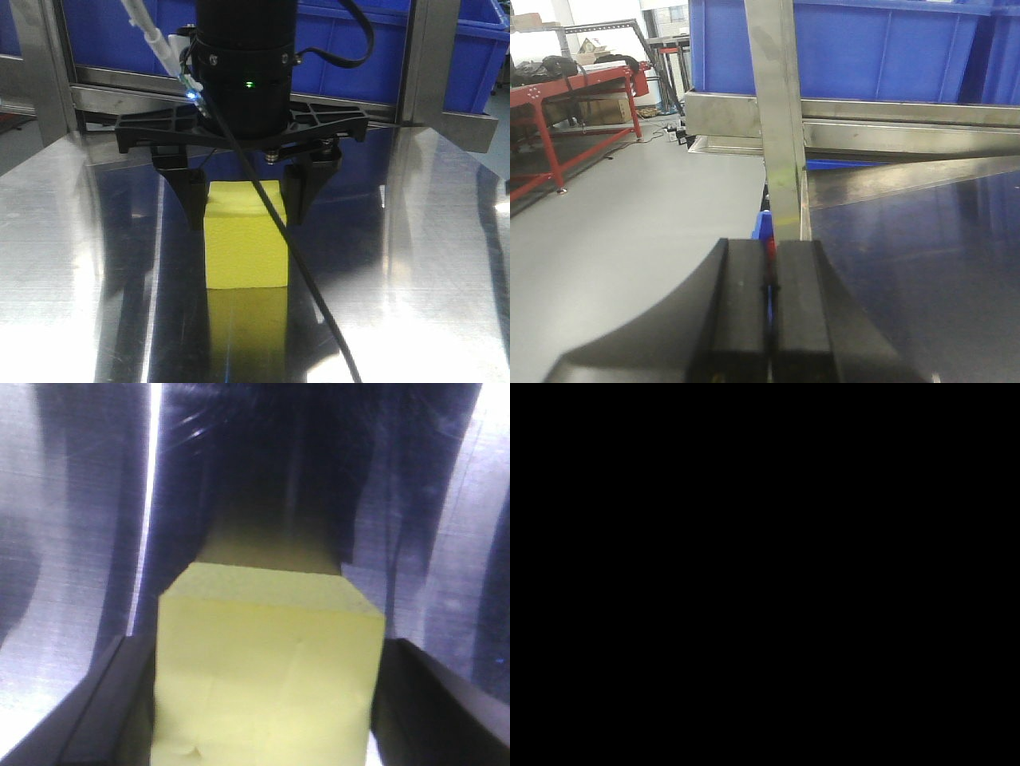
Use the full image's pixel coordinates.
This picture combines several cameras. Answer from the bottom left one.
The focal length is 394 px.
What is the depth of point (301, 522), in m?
0.144
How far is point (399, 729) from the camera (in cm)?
8.0
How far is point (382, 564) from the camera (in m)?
0.146
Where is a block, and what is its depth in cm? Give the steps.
Location: (264, 662)
Edges: (156, 663), (377, 674)
Size in pixels = √((377 − 156)² + (674 − 663)²) = 221 px
Physical size ≈ 4.9 cm
Distance from the camera = focal length × physical size / size in pixels = 394 × 4.9 / 221 = 8.7 cm
